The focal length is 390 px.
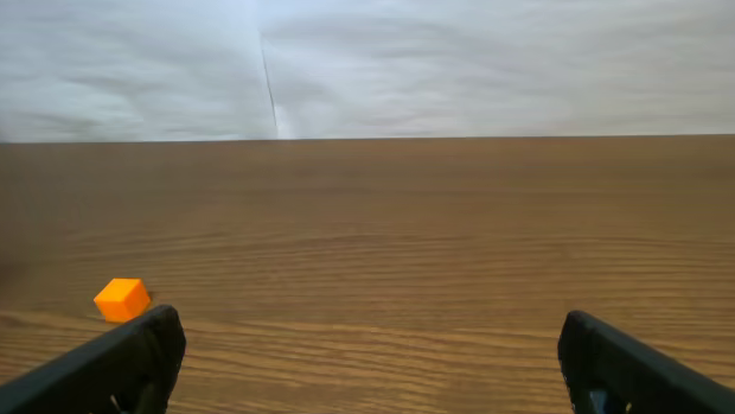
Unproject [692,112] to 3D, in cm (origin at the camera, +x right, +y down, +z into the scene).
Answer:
(47.8, -13.9, 56.5)

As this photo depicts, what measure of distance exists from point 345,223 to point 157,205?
9.97 inches

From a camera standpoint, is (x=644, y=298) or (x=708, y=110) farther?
(x=708, y=110)

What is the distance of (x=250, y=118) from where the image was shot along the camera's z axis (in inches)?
25.34

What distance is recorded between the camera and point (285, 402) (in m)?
0.261

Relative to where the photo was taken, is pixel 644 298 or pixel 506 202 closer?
pixel 644 298

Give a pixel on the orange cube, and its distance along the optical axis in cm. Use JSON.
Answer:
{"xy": [122, 298], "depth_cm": 32.2}

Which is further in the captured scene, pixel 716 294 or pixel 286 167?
pixel 286 167

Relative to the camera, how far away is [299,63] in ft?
1.920

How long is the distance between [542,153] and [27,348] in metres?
0.613

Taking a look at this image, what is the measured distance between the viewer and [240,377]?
0.917 feet

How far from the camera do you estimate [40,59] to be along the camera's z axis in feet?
2.062

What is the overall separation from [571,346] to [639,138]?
62.5cm

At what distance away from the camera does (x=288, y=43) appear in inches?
22.47

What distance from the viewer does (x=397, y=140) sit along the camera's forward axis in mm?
626

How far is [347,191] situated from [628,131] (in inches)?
17.50

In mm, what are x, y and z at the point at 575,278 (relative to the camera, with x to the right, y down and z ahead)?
(188, 64, 348)

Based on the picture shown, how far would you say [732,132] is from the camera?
0.574 m
